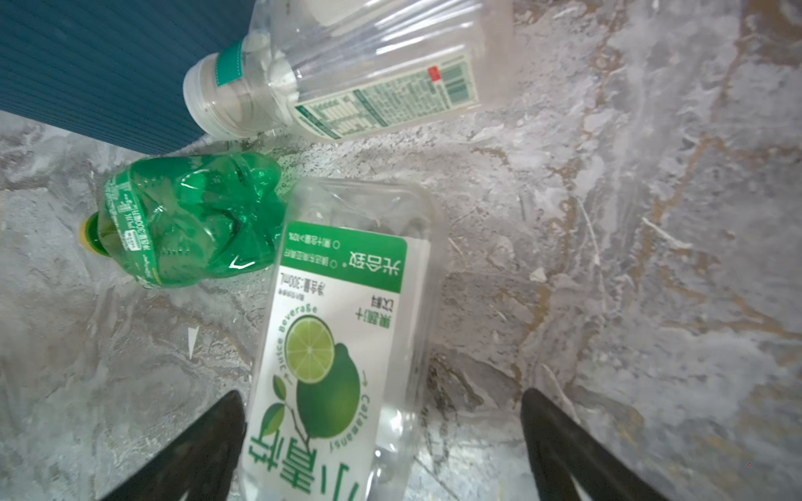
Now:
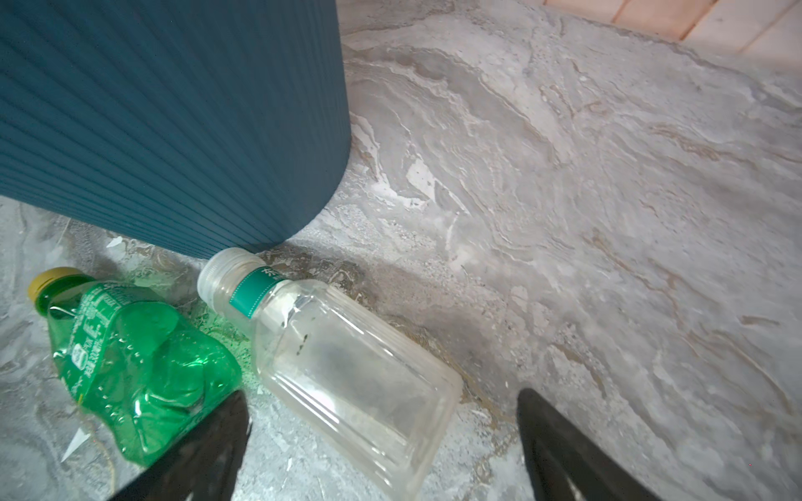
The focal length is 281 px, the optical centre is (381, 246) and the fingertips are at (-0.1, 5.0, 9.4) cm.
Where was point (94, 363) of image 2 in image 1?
[144, 231]
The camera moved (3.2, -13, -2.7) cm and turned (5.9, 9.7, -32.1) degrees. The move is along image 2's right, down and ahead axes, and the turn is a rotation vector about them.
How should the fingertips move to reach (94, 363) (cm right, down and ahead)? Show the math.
In image 1: (144, 231)
Lens distortion: small
Without the rotation = (144, 231) rotated by (-5.9, -9.7, 32.1) degrees = (105, 103)
Shift in y = 103 - 363 = -260 px
Pixels from centre = 103 - 246 = -143 px
Depth = (focal length * move down - pixels from centre * move ahead) / shift = (281 * (-13) - (-143) * (-2.7)) / (-260) = (-3653 - 386.1) / (-260) = -4039.1 / (-260) = 15.5 cm
Right of the camera: about -15.9 cm
Down from the camera: about 6.1 cm
Offset = (right, down, depth) - fingertips = (-15.9, 6.1, 15.5) - (-0.1, 5.0, 9.4) = (-15.8, 1.1, 6.1) cm
Would closing now pinch that exact spot? no
